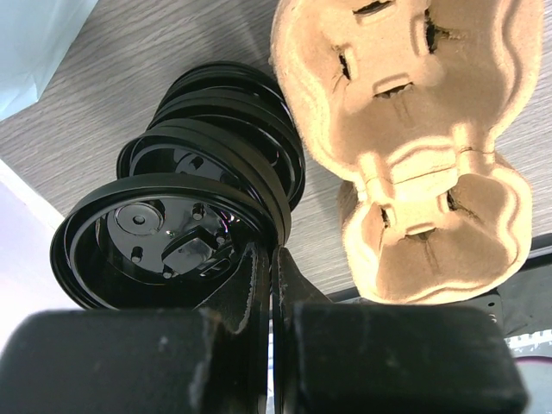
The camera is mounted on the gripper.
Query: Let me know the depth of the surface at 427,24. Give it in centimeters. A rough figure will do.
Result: around 17 cm
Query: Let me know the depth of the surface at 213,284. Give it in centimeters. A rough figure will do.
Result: around 16 cm
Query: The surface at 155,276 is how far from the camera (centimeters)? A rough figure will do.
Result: around 16 cm
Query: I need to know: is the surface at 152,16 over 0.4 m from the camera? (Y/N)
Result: N
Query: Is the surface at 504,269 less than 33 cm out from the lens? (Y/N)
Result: Y
